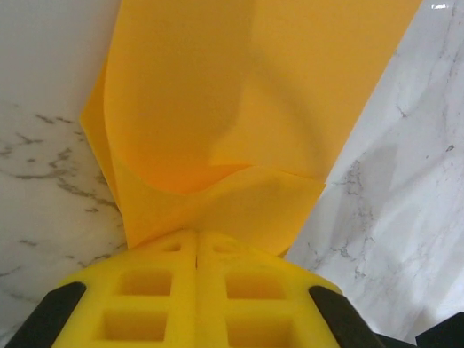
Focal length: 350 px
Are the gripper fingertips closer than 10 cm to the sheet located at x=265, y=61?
yes
